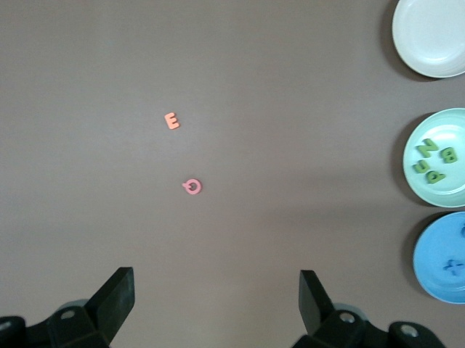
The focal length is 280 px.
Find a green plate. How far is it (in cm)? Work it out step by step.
Position in the image: (443, 194)
Opposite edges: (433, 114), (433, 204)
Size in the image = 204 - 114 = 90 px
True size ~ 18.2 cm
Depth = focal length * true size / size in the image = 280 * 18.2 / 90 = 56.6 cm
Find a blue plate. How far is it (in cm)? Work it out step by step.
Position in the image: (437, 246)
Opposite edges: (438, 218), (438, 299)
Size in the image = 299 - 218 = 81 px
True size ~ 17.3 cm
Depth = focal length * true size / size in the image = 280 * 17.3 / 81 = 59.8 cm
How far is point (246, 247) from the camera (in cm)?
61.1
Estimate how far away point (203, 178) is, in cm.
59.8
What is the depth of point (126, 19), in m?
0.57
